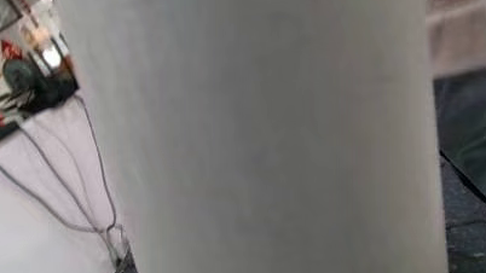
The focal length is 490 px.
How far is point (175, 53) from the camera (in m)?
0.051
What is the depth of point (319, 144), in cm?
5.3
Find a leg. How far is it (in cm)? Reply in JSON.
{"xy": [264, 115], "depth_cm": 5.2}
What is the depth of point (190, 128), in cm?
5.3
